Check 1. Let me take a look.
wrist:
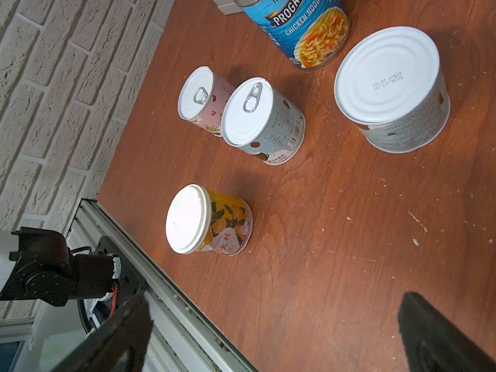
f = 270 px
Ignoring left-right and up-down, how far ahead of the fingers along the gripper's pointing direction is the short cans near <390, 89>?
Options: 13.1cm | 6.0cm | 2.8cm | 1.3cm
13.1cm
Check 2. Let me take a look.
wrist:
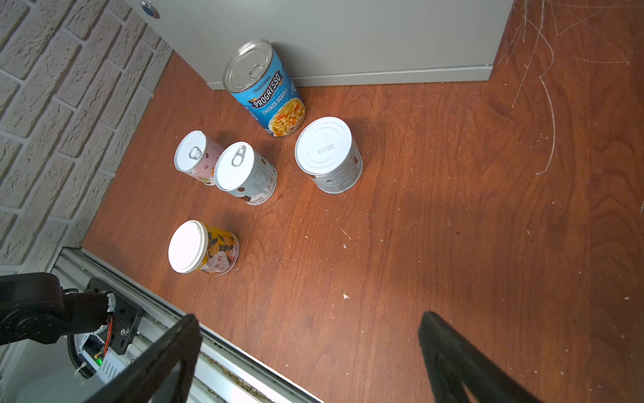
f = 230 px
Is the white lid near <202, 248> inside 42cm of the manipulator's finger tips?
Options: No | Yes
Yes
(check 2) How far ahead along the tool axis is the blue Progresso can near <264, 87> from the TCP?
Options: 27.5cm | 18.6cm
27.5cm
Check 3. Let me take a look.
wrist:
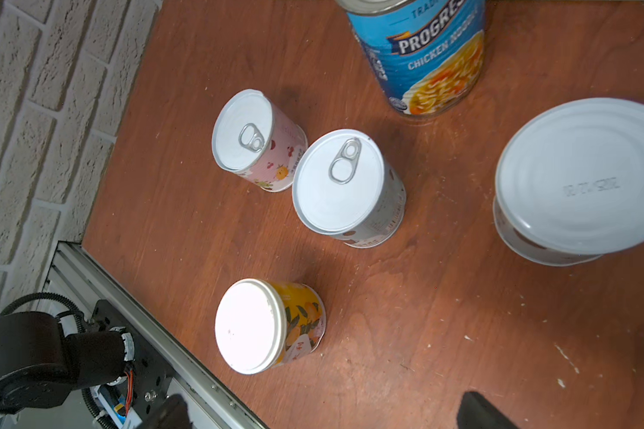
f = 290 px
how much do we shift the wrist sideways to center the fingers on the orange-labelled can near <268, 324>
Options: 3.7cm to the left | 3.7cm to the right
3.7cm to the left
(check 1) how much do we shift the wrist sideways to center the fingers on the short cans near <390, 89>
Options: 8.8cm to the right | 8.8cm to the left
8.8cm to the right
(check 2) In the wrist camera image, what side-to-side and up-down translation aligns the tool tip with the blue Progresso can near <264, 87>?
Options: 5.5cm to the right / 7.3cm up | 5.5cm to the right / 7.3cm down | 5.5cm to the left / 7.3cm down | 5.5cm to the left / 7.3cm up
5.5cm to the left / 7.3cm up
